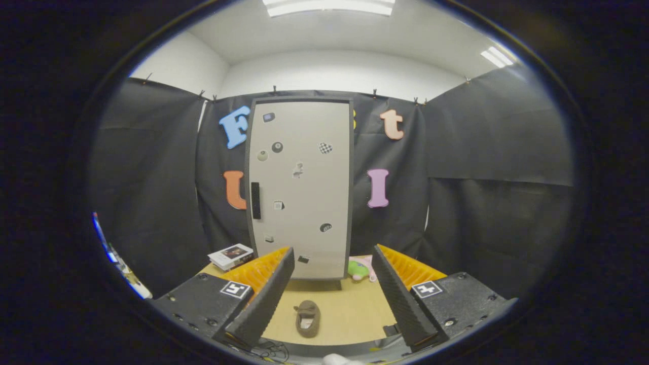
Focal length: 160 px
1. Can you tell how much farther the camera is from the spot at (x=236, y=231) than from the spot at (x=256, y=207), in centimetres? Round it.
57 centimeters.
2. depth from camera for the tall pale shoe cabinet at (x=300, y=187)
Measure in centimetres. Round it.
50 centimeters.
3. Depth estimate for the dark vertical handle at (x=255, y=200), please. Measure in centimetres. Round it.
49 centimeters.
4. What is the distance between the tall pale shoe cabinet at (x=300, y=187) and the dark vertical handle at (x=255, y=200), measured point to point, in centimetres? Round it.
16 centimeters.
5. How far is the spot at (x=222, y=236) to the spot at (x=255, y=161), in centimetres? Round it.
102 centimeters.
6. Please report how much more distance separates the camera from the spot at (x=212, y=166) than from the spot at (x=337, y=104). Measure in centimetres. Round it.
54 centimeters.
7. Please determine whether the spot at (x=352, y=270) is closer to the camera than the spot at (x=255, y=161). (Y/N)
N.
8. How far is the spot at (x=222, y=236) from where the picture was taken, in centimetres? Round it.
104 centimeters.
